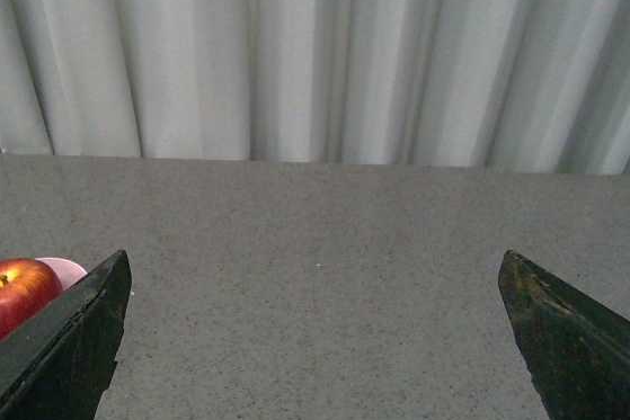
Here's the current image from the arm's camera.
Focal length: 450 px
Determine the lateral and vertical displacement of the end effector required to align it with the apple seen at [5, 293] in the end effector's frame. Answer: 8.8 inches left, 8.0 inches down
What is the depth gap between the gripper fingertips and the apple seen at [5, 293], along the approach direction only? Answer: about 7.2 inches
